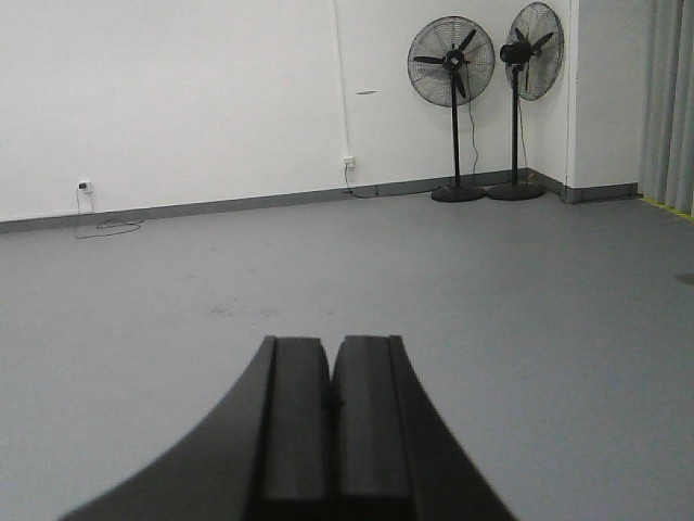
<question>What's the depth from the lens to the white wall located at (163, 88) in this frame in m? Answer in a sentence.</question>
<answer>Looking through the camera, the white wall located at (163, 88) is about 3.93 m away.</answer>
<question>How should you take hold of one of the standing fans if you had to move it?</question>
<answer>Make sure it is switched off and unplugged, then grip it by the pole rather than the wire guard.</answer>
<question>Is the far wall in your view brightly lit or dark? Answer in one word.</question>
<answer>Bright</answer>
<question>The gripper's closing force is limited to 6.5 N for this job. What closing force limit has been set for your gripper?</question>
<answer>6.5 N</answer>
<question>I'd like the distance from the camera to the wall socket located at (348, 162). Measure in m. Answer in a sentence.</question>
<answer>The wall socket located at (348, 162) sits 4.08 m from the camera.</answer>
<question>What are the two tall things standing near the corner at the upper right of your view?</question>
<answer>They are black pedestal fans with round wire guards.</answer>
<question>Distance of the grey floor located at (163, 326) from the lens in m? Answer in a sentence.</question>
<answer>Measured from the camera, the grey floor located at (163, 326) is 2.36 m away.</answer>
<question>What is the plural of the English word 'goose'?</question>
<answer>Geese</answer>
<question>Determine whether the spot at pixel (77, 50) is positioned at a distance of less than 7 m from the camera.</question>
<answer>yes</answer>
